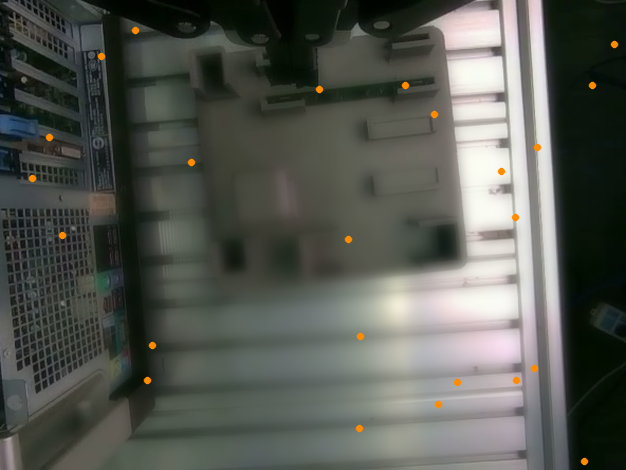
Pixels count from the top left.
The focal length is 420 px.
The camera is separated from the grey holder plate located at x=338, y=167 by 35.8 centimetres.
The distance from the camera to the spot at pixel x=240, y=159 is 36.2 centimetres.
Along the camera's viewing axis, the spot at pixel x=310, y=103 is 35.4 centimetres out.
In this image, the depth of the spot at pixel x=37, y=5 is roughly 29.3 centimetres.
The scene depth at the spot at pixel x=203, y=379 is 38.0 centimetres.
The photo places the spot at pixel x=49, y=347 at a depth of 26.3 centimetres.
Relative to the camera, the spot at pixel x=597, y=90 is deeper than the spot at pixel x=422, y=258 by 79.1 centimetres.
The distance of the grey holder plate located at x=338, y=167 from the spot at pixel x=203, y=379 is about 22.4 centimetres.
